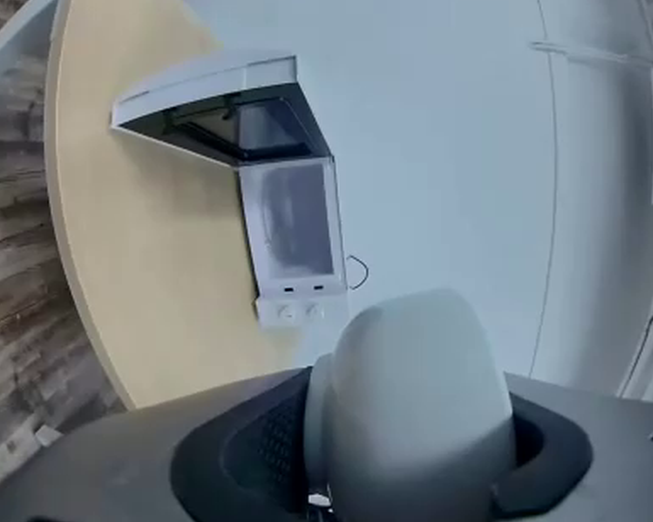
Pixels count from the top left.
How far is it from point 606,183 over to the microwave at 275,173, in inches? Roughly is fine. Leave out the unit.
68

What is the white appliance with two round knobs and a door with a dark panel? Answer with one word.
Microwave

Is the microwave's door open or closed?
It is open.

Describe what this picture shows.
A white microwave with its door open sits on a light wooden surface against a pale wall, seen sideways from above a rounded pale grey and black part of the gripper.

